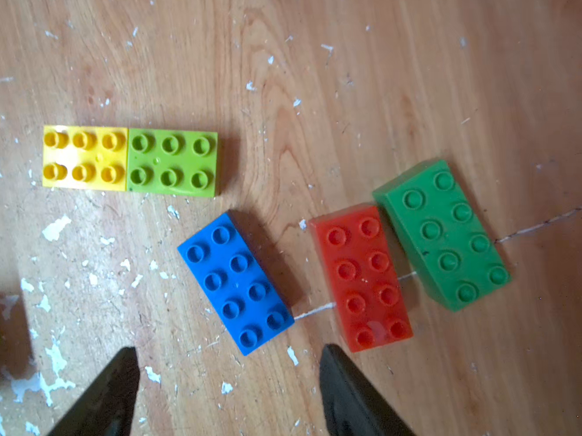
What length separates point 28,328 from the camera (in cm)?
16.4

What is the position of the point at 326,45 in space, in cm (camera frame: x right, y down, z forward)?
(1.9, -9.3, 17.3)

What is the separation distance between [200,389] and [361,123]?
17.6 centimetres

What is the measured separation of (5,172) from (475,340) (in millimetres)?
296

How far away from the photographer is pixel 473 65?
0.598 feet

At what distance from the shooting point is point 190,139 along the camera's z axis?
0.147 metres

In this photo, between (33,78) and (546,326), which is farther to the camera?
(546,326)

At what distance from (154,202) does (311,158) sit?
3.84 inches

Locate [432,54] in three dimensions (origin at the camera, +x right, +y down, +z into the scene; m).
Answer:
(0.077, -0.086, 0.180)

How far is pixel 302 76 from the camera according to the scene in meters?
0.173

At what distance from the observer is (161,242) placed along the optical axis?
0.170 m

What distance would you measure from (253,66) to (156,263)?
0.125 meters

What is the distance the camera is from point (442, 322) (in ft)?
0.628

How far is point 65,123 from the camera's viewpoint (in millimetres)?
158

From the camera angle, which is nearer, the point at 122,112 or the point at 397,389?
the point at 122,112

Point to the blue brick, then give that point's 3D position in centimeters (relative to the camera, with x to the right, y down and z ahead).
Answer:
(236, 282), at (-3.0, 3.2, 15.6)

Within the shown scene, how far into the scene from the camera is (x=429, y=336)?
0.191m
